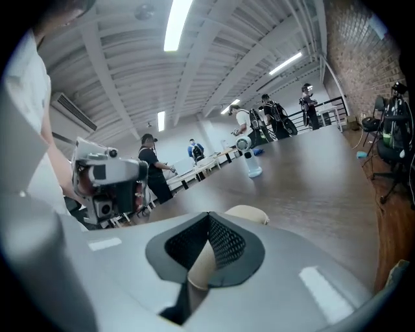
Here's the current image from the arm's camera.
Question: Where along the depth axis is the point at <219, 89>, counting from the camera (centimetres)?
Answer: 315.5 centimetres.

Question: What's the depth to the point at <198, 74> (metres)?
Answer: 2.183 metres.

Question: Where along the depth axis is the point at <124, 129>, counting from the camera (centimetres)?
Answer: 276.7 centimetres.

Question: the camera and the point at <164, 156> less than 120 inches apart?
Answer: No.

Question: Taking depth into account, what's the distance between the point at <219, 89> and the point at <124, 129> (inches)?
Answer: 150.4 inches.

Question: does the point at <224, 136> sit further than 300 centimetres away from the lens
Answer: Yes.

